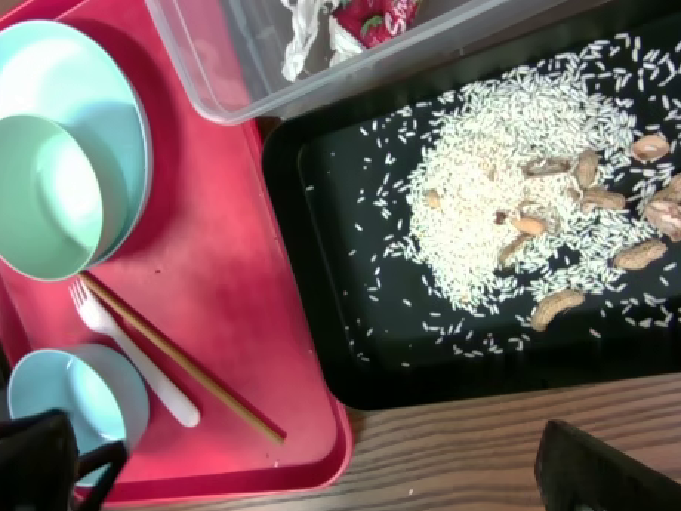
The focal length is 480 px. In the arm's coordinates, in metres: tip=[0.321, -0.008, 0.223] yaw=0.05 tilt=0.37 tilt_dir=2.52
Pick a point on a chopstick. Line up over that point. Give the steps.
Chopstick: at (111, 301)
Going straight down, the gripper lands at: (410, 251)
Offset right in the image ~ -0.235 m
Offset up in the image ~ -0.053 m
Image right, in the arm's axes = (cos(yaw), sin(yaw)) = (cos(0.05), sin(0.05)) = (0.999, 0.050)
Image up, in the arm's axes = (-sin(yaw), cos(yaw)) = (-0.050, 0.999)
Move = offset right * image right + offset up * image up = -0.235 * (0.999, 0.050) + (-0.053) * (-0.050, 0.999) = (-0.232, -0.065) m
Goal = tip + move = (0.321, -0.008) + (-0.232, -0.065) = (0.089, -0.073) m
Length of the move = sqrt((-0.232)**2 + (-0.065)**2) = 0.241 m
Lined up before the move (within 0.02 m)? 0.241 >= 0.02, so no
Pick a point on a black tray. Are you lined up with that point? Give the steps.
Black tray: at (388, 368)
Going straight down, the gripper lands at: (410, 251)
Offset right in the image ~ -0.011 m
Offset up in the image ~ -0.083 m
Image right, in the arm's axes = (cos(yaw), sin(yaw)) = (cos(0.05), sin(0.05)) = (0.999, 0.050)
Image up, in the arm's axes = (-sin(yaw), cos(yaw)) = (-0.050, 0.999)
Move = offset right * image right + offset up * image up = -0.011 * (0.999, 0.050) + (-0.083) * (-0.050, 0.999) = (-0.007, -0.083) m
Goal = tip + move = (0.321, -0.008) + (-0.007, -0.083) = (0.314, -0.091) m
Length of the move = sqrt((-0.007)**2 + (-0.083)**2) = 0.083 m
Lined up (within 0.02 m)? 0.083 >= 0.02, so no
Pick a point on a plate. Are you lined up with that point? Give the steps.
Plate: at (42, 73)
Going straight down, the gripper lands at: (410, 251)
Offset right in the image ~ -0.283 m
Offset up in the image ~ 0.124 m
Image right, in the arm's axes = (cos(yaw), sin(yaw)) = (cos(0.05), sin(0.05)) = (0.999, 0.050)
Image up, in the arm's axes = (-sin(yaw), cos(yaw)) = (-0.050, 0.999)
Move = offset right * image right + offset up * image up = -0.283 * (0.999, 0.050) + 0.124 * (-0.050, 0.999) = (-0.289, 0.110) m
Goal = tip + move = (0.321, -0.008) + (-0.289, 0.110) = (0.032, 0.102) m
Length of the move = sqrt((-0.289)**2 + 0.110**2) = 0.309 m
Lined up (within 0.02 m)? 0.309 >= 0.02, so no
